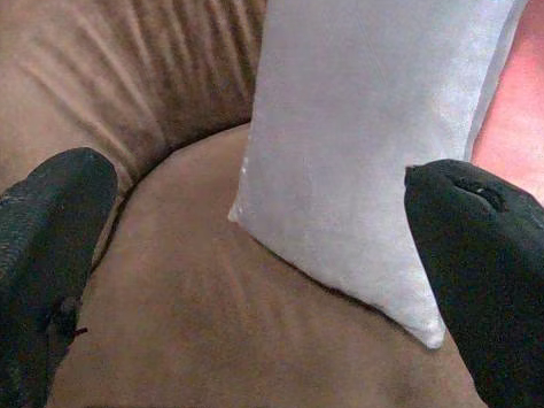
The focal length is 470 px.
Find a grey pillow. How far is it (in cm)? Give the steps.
Location: (385, 93)
Endpoints: (266, 20), (490, 100)
Span in the image = sqrt((490 - 266)**2 + (100 - 20)**2) = 238 px
Actual span ~ 21.1 cm
Depth = focal length * actual span / span in the image = 470 * 21.1 / 238 = 41.7 cm
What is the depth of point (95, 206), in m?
0.091
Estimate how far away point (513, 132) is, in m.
0.479
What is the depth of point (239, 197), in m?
0.565
